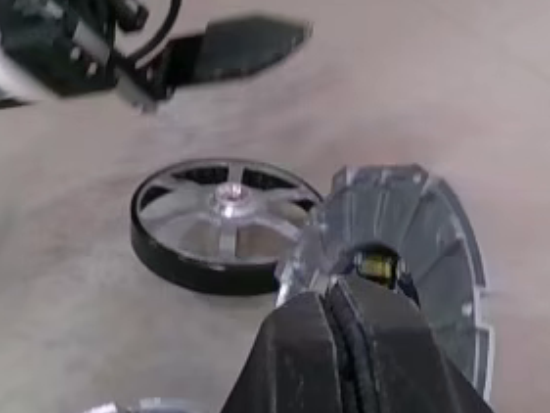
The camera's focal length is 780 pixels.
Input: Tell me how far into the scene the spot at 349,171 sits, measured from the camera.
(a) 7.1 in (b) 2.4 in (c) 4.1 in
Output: (a)
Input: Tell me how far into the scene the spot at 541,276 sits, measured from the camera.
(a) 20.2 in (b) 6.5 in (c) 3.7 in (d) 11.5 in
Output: (d)
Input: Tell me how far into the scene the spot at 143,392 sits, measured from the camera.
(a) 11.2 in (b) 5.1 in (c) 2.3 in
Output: (a)
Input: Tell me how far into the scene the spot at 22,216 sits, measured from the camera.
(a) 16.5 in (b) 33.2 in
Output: (a)
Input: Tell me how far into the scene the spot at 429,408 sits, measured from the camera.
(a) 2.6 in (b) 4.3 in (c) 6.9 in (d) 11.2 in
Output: (a)
